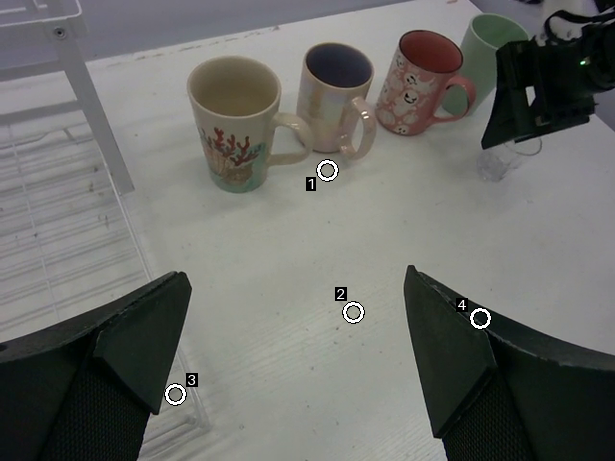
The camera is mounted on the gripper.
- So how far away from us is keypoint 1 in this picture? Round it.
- ~0.51 m
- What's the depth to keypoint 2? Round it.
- ~0.42 m
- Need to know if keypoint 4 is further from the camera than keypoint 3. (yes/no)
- no
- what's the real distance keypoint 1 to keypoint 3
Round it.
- ~0.32 m
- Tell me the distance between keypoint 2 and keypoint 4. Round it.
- ~0.33 m
